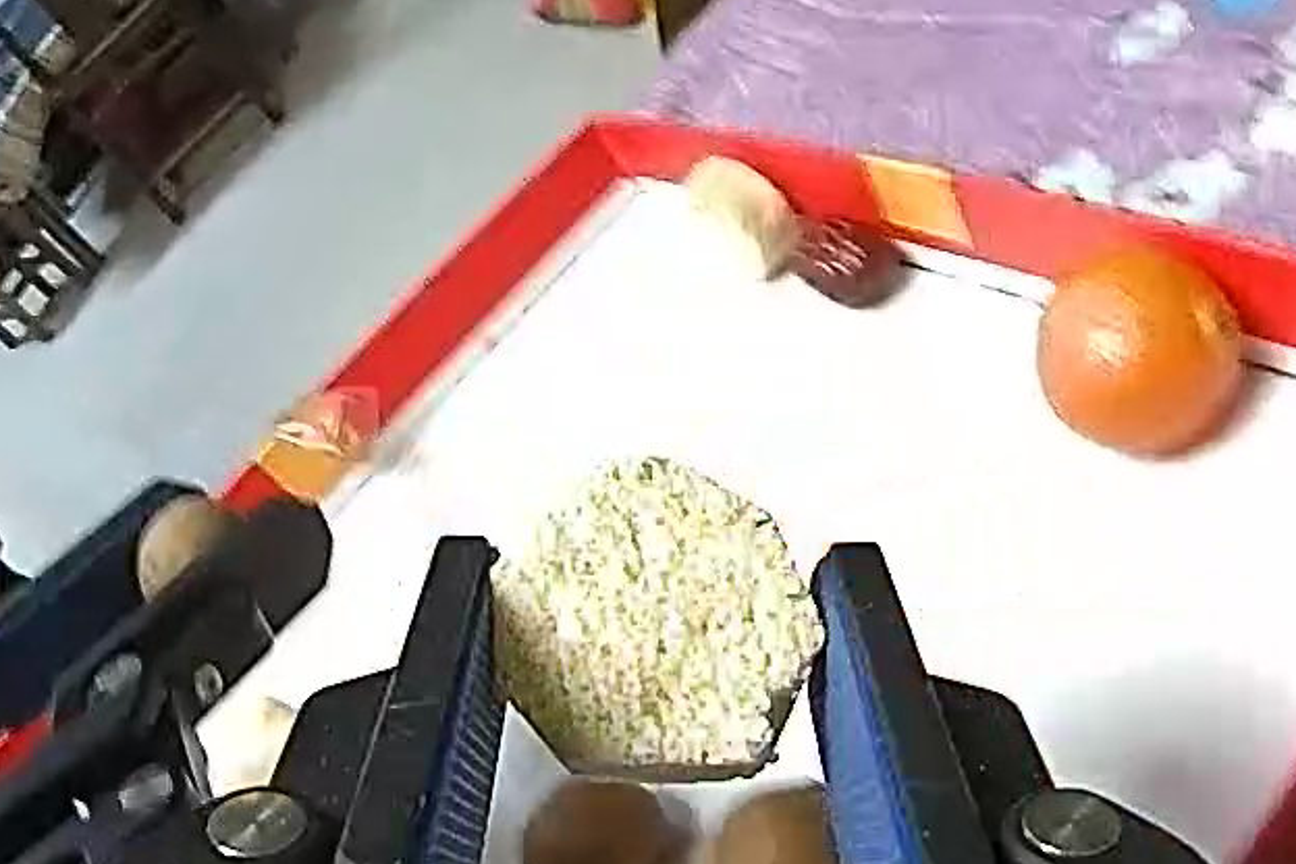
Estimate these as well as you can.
Query: The pale hexagonal puffed-grain cake seen at x=657, y=622 width? Reply in plain English.
Result: 3.0 cm
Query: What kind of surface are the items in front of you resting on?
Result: They are on a white surface with a raised red border.
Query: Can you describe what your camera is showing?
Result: Two black gripper fingers with blue inner pads are around a pale, speckled, roughly hexagonal item, with a round orange fruit and a few other items nearby and a second dark mechanical part at the left.
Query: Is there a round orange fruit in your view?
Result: Yes, there is.
